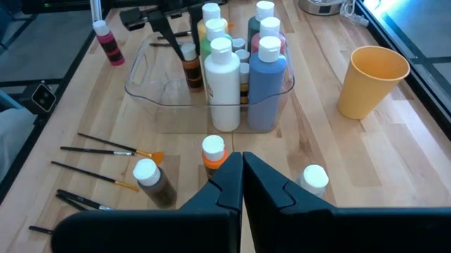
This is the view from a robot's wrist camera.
Taking error as where the robot ended minus where it should be, in image x increasing rightward: if it should be at the white-capped small paint bottle near (312, 180) but ended at the white cap near (146, 171), is the error negative or positive? -> Negative
Does a tool sliding straight from the white cap near (146, 171) to the white-capped small paint bottle near (312, 180) move toward the image's right edge? -> Yes
